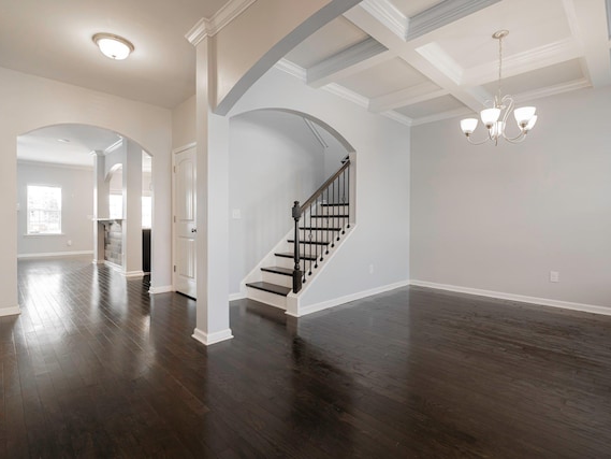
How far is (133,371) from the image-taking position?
233 cm

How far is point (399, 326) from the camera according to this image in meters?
3.39

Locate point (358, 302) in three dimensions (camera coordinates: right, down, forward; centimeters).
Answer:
(72, 100, 433)

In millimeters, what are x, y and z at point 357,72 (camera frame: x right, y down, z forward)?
(582, -1779, 3562)

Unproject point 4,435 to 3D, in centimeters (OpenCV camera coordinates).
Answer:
(-157, 108, 162)

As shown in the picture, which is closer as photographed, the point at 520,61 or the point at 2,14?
the point at 2,14

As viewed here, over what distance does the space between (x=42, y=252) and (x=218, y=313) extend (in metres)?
9.55

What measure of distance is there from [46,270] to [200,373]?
21.7 feet

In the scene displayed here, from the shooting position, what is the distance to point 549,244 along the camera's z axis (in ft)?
13.9

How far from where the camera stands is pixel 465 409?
1.91 meters

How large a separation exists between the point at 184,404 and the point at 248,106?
2.63 metres

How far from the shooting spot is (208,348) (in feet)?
9.07

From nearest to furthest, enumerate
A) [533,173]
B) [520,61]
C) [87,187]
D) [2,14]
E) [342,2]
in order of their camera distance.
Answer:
[342,2] → [2,14] → [520,61] → [533,173] → [87,187]

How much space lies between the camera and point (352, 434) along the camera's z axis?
167cm

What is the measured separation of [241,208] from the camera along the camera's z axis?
454cm

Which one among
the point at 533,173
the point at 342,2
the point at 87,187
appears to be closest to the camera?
the point at 342,2

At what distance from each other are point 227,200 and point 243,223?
1.54 metres

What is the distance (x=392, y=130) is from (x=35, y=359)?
5.24m

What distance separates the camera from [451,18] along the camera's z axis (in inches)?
102

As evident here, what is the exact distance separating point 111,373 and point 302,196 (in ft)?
12.6

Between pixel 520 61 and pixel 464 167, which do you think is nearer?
pixel 520 61

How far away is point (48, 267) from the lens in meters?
7.26

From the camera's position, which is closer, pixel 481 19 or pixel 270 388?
pixel 270 388
